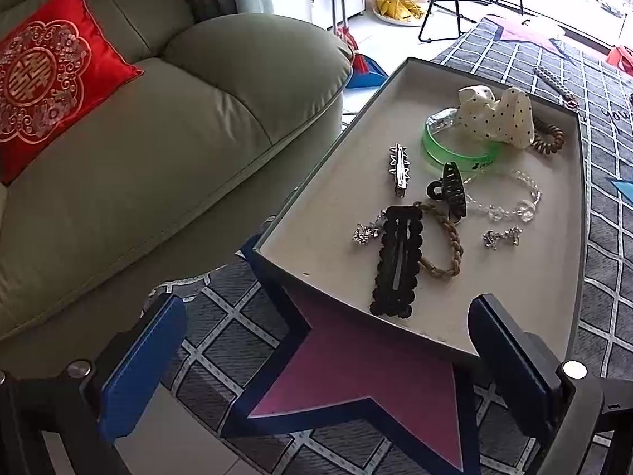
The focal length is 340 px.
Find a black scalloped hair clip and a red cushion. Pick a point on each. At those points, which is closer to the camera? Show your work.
Black scalloped hair clip: at (402, 233), depth ≈ 23.8 cm
Red cushion: at (55, 67), depth ≈ 54.2 cm
Depths: 23.8 < 54.2
Closer to the camera: black scalloped hair clip
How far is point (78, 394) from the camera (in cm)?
5.4
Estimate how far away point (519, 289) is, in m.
0.215
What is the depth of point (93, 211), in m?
0.437
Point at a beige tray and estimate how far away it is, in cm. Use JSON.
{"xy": [535, 278], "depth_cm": 21.8}
